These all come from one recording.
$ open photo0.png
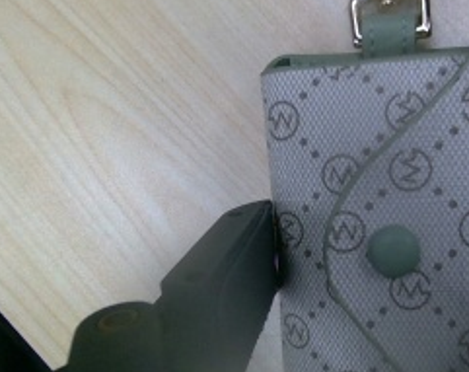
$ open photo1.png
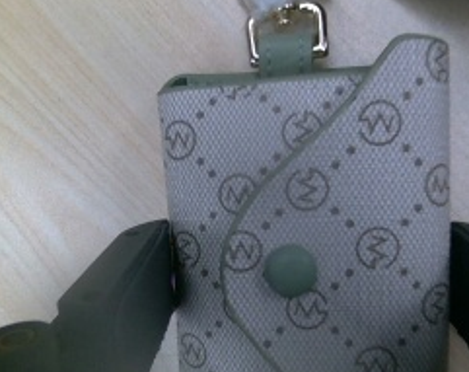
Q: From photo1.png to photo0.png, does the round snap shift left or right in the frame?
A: Right
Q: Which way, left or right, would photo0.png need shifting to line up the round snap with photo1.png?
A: Left
